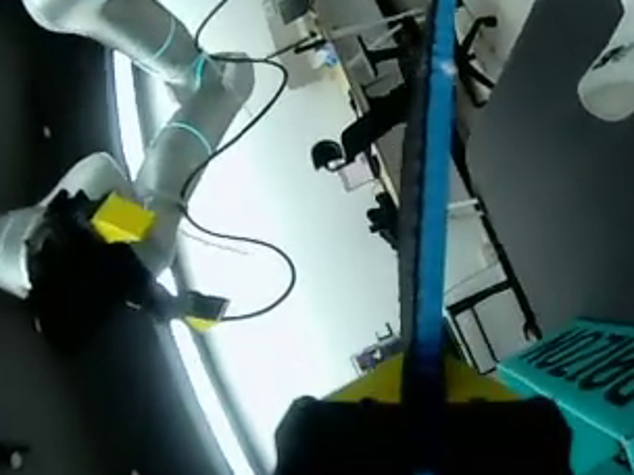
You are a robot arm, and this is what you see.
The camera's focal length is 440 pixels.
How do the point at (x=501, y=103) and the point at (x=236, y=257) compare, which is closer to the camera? The point at (x=501, y=103)
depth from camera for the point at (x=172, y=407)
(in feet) 10 ft
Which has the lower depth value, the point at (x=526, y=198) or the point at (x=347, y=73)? The point at (x=526, y=198)
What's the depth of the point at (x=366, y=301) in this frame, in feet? 10 ft
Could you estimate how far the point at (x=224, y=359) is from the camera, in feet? 10 ft
